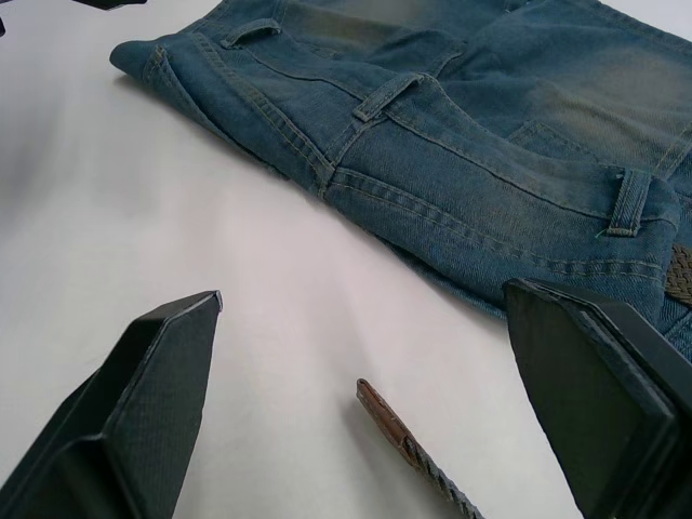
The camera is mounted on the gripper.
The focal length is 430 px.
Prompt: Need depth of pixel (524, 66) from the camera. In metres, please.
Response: 0.329 metres

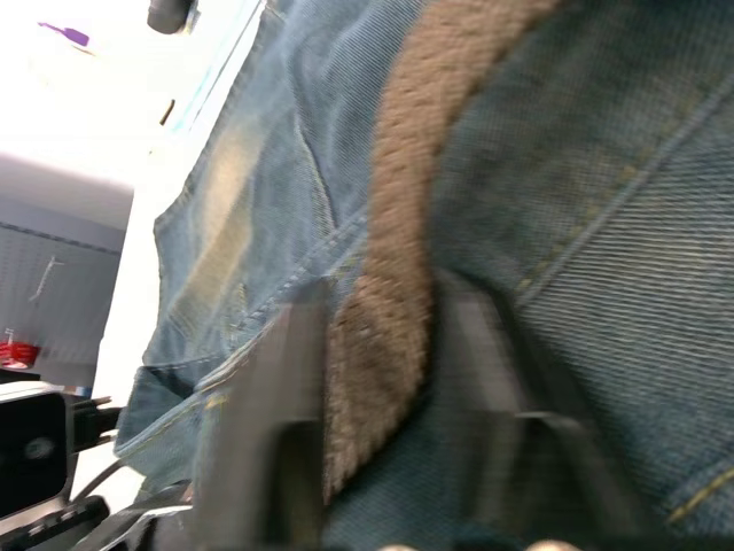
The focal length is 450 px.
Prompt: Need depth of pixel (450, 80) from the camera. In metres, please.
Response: 0.081 metres

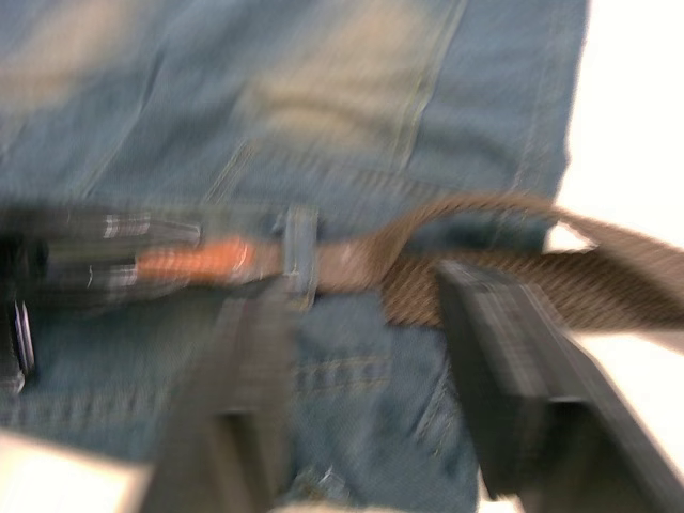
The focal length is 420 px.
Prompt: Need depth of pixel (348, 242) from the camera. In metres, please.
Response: 0.189 metres

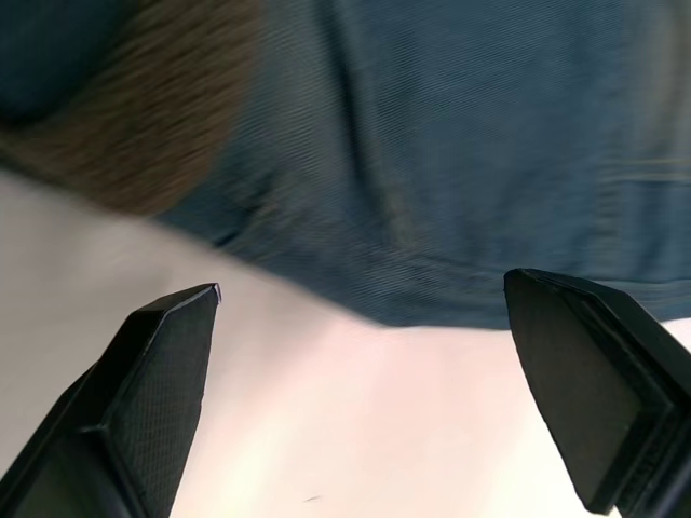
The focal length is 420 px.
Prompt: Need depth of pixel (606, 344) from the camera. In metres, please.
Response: 0.064 metres

